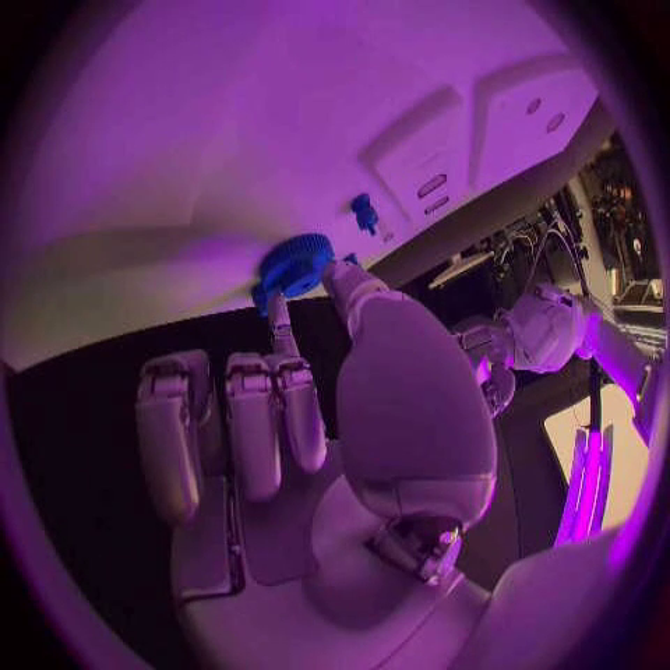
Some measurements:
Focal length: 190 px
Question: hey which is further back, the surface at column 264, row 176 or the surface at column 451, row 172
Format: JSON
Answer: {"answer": "surface at column 451, row 172"}

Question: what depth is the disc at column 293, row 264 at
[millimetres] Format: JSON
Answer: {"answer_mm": 130}

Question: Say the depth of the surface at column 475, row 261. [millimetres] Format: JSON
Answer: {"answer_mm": 1096}

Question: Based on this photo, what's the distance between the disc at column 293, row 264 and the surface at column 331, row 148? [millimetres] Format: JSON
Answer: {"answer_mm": 73}

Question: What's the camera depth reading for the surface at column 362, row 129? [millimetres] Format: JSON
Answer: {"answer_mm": 62}

